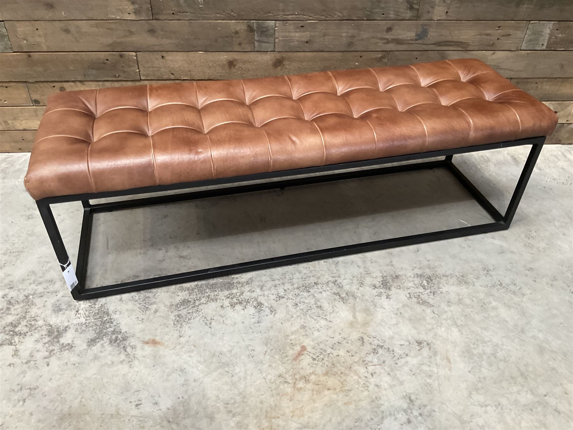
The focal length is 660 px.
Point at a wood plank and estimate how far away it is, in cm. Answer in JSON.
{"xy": [141, 37], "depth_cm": 226.5}
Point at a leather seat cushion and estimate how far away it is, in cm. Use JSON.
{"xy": [272, 123], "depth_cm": 189.2}
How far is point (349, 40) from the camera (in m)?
2.362
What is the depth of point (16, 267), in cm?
203.4
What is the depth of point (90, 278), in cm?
200.7
